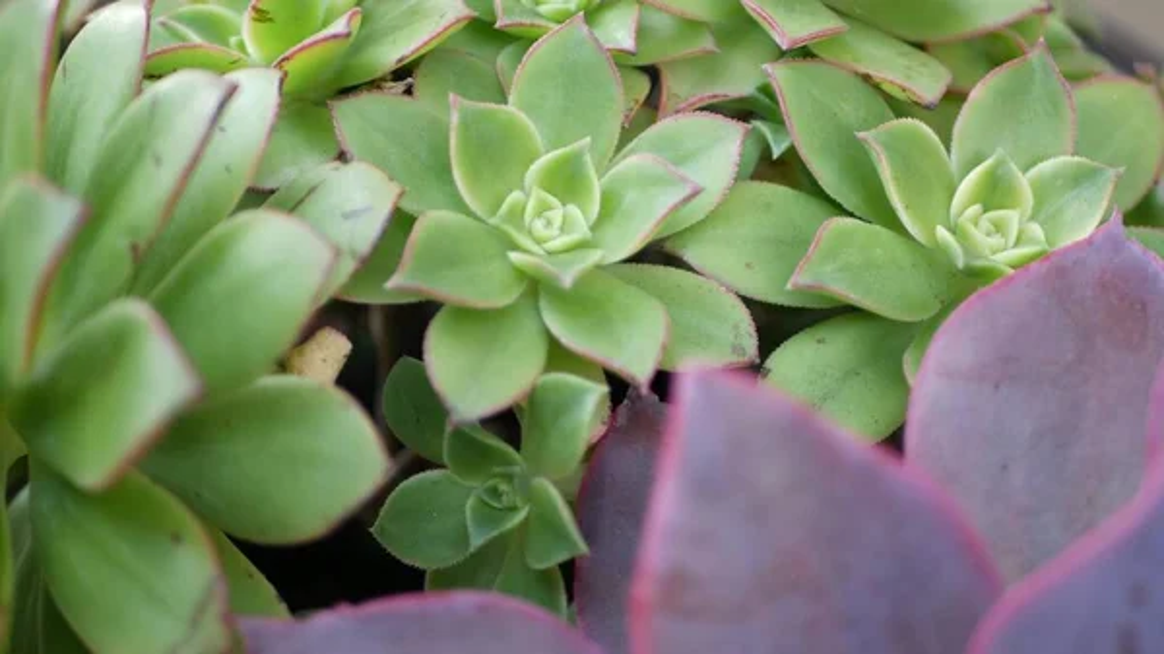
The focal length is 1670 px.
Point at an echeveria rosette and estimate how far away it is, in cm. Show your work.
Pixel: (551, 224)
Endpoints: (361, 96), (742, 363)
Size in the image = √((742 − 361)² + (363 − 96)²) = 465 px
True size ≈ 7.6 cm
Distance from the camera = focal length × true size ÷ size in the image = 1670 × 7.6 ÷ 465 = 27.3 cm
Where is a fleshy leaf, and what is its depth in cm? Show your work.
Pixel: (272, 460)
Endpoints: (142, 466), (387, 455)
Size in the image = √((387 − 142)² + (466 − 455)²) = 245 px
True size ≈ 3.4 cm
Distance from the camera = focal length × true size ÷ size in the image = 1670 × 3.4 ÷ 245 = 23.2 cm
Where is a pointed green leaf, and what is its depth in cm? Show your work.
Pixel: (134, 191)
Endpoints: (51, 340), (200, 72)
Size in the image = √((200 − 51)² + (340 − 72)²) = 307 px
True size ≈ 4.3 cm
Distance from the camera = focal length × true size ÷ size in the image = 1670 × 4.3 ÷ 307 = 23.4 cm
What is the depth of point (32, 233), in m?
0.207
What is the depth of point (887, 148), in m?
0.280
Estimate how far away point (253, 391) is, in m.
0.236
